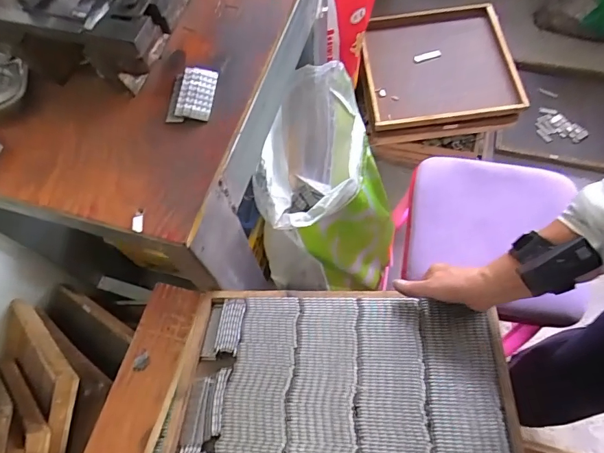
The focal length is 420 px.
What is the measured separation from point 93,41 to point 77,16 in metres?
0.040

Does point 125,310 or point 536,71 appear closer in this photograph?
point 125,310

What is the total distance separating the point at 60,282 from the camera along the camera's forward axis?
0.975 meters

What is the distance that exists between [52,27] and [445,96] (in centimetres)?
107.1

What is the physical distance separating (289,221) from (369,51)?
2.492 feet

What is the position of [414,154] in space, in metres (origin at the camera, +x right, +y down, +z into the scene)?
(0.352, -0.226, 1.301)

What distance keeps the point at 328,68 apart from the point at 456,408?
678 mm

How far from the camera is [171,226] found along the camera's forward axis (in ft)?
1.524

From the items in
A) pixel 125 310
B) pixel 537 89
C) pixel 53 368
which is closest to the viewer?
pixel 53 368

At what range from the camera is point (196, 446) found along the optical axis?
1.595ft

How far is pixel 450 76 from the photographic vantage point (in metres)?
1.272

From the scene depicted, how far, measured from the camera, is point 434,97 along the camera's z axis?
4.119ft

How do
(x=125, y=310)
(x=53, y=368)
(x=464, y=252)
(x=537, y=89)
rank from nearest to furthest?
(x=53, y=368) → (x=464, y=252) → (x=125, y=310) → (x=537, y=89)

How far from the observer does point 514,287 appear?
0.476 m

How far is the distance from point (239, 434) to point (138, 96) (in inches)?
17.26

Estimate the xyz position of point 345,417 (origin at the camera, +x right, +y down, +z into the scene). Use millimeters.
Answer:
(50, 221, 482)

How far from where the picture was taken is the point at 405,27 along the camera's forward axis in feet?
4.358

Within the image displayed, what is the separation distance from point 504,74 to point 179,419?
1268 millimetres

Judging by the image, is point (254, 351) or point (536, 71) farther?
point (536, 71)

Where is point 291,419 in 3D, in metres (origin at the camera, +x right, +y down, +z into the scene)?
(-0.012, 0.227, 0.489)

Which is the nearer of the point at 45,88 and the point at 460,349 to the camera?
the point at 460,349

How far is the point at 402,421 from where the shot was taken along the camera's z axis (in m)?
0.474

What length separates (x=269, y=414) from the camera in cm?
49.6
